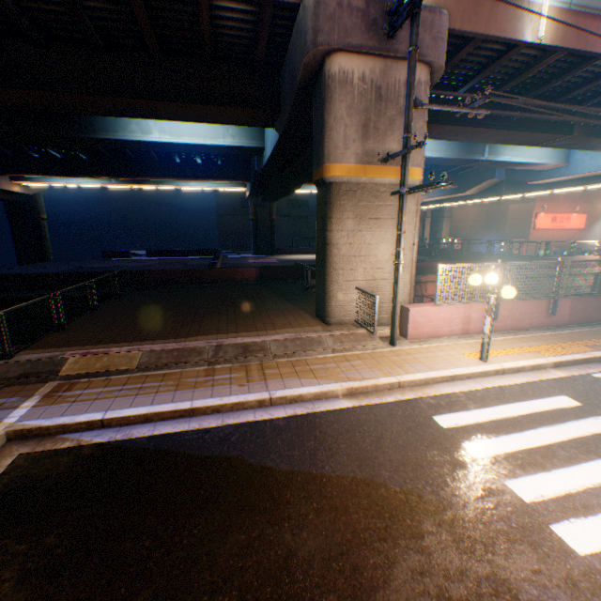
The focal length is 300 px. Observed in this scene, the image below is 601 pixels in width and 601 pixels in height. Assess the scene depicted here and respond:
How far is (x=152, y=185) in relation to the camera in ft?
101

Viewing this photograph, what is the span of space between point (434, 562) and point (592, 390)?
606 cm

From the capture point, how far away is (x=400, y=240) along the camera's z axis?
25.7 ft

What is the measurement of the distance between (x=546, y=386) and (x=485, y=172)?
29.0 metres

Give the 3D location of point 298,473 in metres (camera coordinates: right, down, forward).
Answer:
(-0.03, 2.50, 4.33)

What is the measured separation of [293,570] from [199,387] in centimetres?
395

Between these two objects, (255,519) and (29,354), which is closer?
(255,519)

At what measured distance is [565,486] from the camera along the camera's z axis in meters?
4.09

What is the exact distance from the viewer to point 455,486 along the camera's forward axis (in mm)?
4094

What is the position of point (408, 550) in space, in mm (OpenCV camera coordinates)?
(1184, 2733, 3281)

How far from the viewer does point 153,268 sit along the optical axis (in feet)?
85.4

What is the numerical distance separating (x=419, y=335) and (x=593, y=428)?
13.8ft

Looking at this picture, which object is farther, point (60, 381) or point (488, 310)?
point (488, 310)

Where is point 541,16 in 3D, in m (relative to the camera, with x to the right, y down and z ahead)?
(5.23, -6.16, 6.52)

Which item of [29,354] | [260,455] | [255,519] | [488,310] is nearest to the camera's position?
[255,519]

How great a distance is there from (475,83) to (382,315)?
10736mm

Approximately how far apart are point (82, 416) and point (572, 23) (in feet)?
59.7

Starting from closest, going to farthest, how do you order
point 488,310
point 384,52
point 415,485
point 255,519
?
point 255,519 → point 415,485 → point 384,52 → point 488,310

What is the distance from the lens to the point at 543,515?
3684 mm

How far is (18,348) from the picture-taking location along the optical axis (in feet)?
25.5

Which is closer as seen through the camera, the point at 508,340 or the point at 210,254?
the point at 508,340

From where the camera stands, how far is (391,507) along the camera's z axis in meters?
3.79

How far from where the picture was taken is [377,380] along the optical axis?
259 inches
